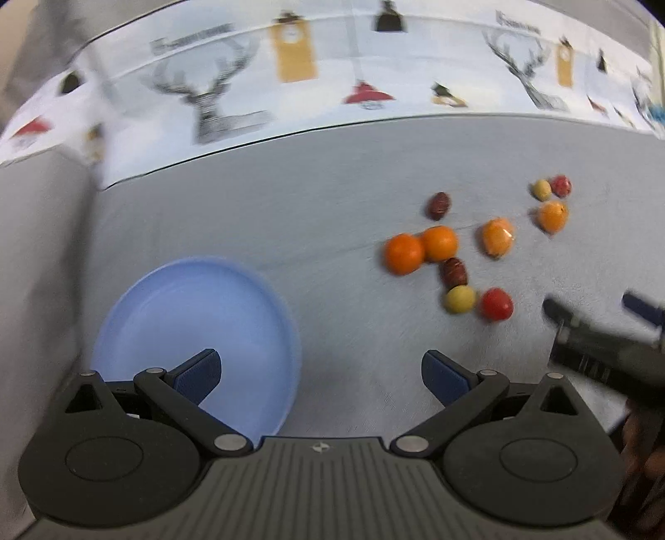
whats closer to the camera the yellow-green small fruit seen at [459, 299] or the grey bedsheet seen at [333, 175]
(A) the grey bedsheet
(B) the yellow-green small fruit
(B)
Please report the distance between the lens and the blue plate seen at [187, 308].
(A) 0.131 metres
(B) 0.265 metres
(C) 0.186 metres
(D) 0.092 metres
(B)
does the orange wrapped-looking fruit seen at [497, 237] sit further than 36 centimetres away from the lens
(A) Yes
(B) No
(B)
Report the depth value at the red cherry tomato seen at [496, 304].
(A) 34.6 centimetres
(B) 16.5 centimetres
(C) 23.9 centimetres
(C)
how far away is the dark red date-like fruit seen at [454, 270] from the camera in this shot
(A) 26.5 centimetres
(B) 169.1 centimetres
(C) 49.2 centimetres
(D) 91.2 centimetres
(A)
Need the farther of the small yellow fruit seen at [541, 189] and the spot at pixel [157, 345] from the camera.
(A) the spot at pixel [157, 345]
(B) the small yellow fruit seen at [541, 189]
(B)
